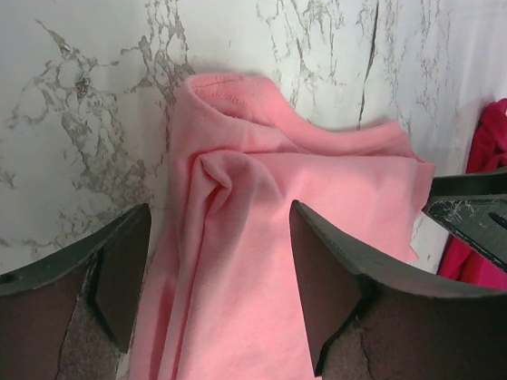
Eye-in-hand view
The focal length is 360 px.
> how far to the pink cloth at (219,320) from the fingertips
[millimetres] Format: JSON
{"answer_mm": 54}
